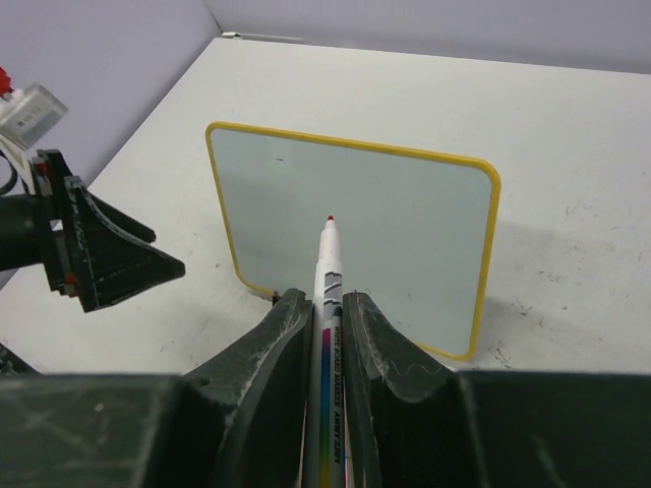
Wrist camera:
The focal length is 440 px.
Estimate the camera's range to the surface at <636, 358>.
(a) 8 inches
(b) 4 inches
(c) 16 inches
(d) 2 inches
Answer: (c)
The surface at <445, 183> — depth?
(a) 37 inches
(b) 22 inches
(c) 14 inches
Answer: (c)
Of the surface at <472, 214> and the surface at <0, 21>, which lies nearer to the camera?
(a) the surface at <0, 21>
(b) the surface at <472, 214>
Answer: (b)
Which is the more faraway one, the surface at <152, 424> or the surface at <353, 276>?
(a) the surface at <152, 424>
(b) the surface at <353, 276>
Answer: (b)
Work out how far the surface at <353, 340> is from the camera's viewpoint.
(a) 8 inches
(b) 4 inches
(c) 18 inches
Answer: (b)
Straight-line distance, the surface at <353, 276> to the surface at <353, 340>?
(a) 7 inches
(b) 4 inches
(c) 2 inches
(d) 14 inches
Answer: (d)
